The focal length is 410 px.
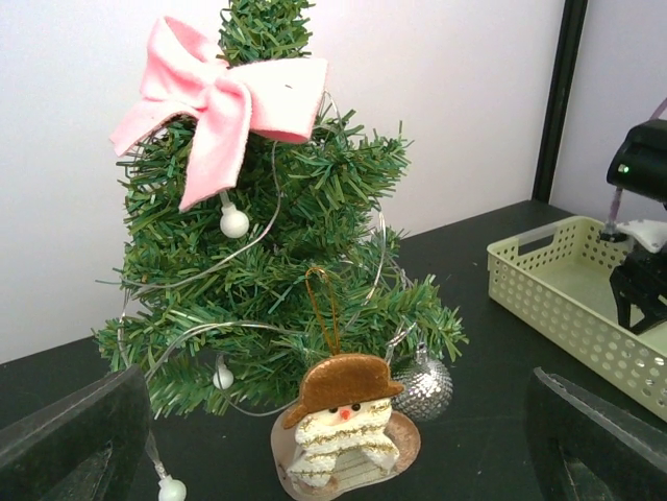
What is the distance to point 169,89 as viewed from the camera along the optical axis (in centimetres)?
19.4

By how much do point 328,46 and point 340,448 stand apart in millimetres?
585

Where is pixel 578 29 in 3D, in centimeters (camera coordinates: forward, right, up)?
(79.0, 47.8, 43.8)

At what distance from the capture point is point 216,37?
1.806 feet

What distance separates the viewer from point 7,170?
0.51 metres

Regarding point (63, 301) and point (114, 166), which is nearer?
point (114, 166)

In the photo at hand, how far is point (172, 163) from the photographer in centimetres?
19.3

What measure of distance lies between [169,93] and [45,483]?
176mm

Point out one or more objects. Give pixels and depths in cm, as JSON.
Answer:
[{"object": "santa ornament", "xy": [342, 423], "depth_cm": 21.2}, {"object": "pink bow", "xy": [219, 94], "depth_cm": 18.5}]

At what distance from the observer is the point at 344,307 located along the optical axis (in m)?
0.25

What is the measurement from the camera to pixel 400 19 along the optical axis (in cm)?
65.3

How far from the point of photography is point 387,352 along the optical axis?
0.855 ft

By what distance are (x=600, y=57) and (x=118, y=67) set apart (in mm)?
846

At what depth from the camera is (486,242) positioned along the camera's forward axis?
0.78 metres

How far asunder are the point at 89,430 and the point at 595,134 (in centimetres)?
98.9

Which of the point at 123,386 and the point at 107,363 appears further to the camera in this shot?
the point at 107,363

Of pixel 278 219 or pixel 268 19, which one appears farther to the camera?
pixel 278 219

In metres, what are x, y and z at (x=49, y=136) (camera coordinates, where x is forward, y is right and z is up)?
(0.517, -0.366, 0.151)
